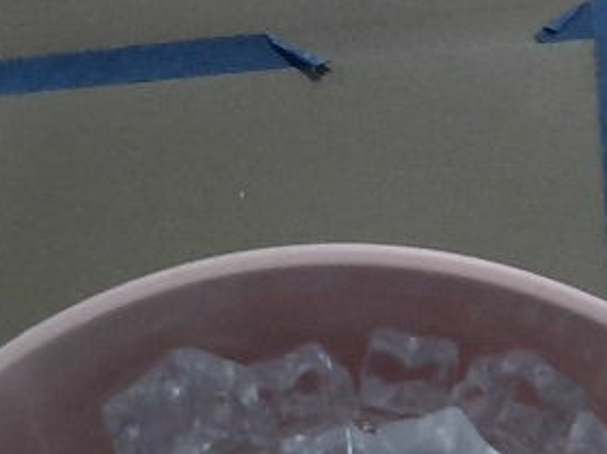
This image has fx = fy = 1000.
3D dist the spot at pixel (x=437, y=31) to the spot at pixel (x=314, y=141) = 4.4 centimeters
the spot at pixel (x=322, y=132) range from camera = 26.8 centimeters
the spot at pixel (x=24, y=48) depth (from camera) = 28.4 centimeters
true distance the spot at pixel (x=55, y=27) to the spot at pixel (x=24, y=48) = 1.0 centimeters
